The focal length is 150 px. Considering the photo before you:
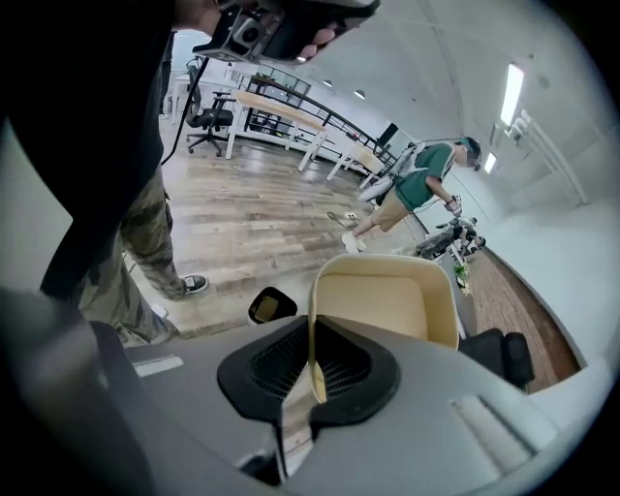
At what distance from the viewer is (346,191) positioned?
103.77 inches

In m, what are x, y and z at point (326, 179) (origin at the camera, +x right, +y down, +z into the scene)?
(0.289, -1.174, 2.502)

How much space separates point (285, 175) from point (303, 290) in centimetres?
155.4

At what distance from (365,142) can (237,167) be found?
3.404 meters

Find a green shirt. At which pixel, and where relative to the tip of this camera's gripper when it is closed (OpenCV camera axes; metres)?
(423, 188), offset (0.898, -0.498, 0.840)

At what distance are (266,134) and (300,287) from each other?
105.73 inches

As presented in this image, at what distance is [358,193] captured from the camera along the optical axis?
115.04 inches

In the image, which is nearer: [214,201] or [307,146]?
[214,201]

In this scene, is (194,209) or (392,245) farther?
(392,245)

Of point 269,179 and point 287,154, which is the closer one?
point 269,179

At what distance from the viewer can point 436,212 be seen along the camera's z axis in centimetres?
403.6

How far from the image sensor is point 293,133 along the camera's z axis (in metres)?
2.241

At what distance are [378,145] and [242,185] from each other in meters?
3.842

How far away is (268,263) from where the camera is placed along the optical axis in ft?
3.644

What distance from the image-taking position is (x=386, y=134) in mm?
4935

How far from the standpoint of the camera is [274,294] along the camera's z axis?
795 mm

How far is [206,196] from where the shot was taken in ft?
3.698

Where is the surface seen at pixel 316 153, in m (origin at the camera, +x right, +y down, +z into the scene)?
(0.112, -1.886, 2.741)

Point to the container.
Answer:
[387,301]
